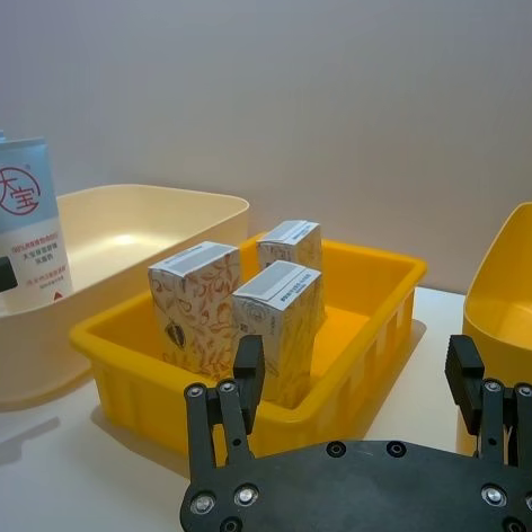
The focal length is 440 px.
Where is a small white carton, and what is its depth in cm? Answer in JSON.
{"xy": [276, 307], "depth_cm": 25.7}
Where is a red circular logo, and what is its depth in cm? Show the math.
Pixel: (16, 191)
Edge pixels: (16, 168), (16, 214)
Size in pixels = 214 - 168 = 46 px
True size ~ 3.6 cm
Distance from the camera = focal length * true size / size in pixels = 440 * 3.6 / 46 = 34.4 cm
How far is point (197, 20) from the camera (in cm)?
51.5
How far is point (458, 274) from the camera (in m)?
0.508
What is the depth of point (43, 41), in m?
0.620
